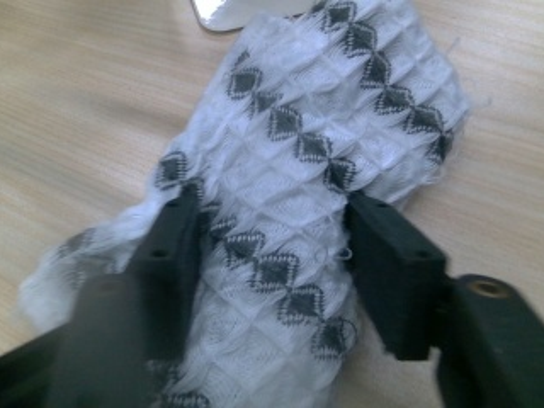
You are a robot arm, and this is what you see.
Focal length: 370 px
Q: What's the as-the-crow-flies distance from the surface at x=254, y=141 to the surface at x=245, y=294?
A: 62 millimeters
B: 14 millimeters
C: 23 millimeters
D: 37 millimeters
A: D
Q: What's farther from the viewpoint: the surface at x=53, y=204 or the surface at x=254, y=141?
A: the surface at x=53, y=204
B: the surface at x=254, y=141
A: A
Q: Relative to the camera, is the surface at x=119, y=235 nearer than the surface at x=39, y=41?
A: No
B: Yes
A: B
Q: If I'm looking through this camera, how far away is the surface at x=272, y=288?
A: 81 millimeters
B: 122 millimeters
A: A
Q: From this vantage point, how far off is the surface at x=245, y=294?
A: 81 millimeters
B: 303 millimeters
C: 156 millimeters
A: A
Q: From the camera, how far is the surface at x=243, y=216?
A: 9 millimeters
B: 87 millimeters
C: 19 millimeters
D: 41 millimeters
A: B
